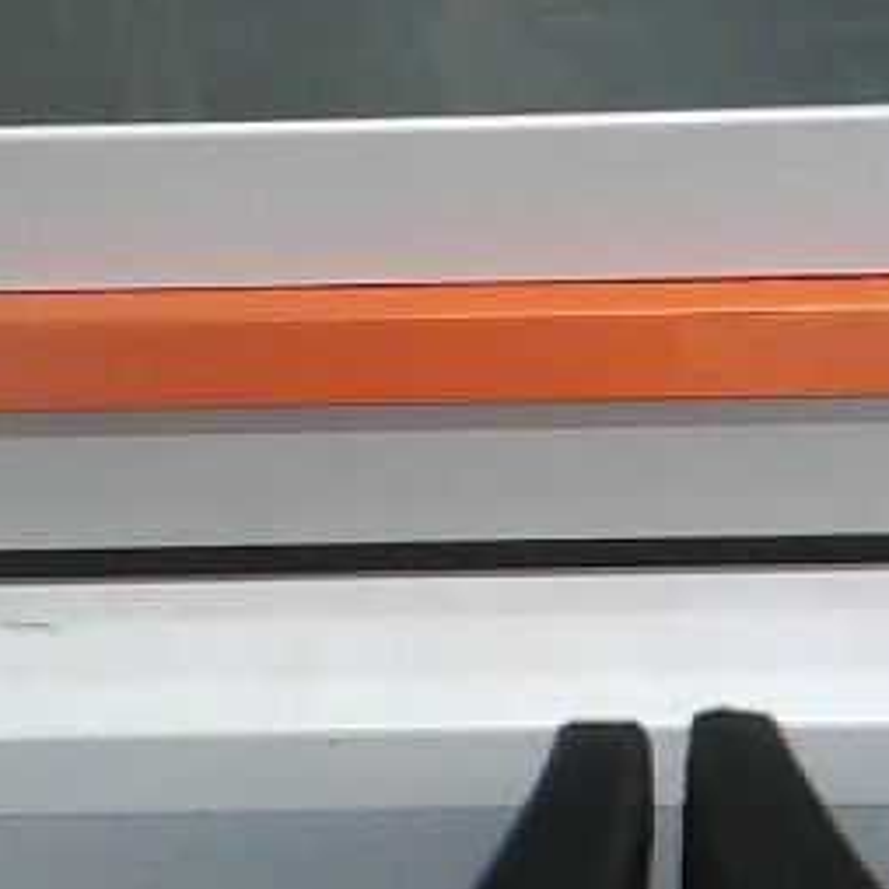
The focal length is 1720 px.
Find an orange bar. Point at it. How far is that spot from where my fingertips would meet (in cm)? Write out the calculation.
Where the fingertips would meet: at (681, 848), depth ≈ 12.0 cm
Orange bar: at (747, 337), depth ≈ 38.9 cm
Ahead = object depth - fingertip depth = 38.9 - 12.0 = 26.9 cm
Right of the fingertips ≈ 1.5 cm
Down from the fingertips ≈ -4.9 cm
Straight-line distance = √(ahead² + right² + down²) = √(26.9² + 1.5² + (-4.9)²) = 27.4 cm
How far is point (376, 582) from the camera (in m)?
0.420
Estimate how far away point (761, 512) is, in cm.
42.1
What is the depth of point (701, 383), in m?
0.393
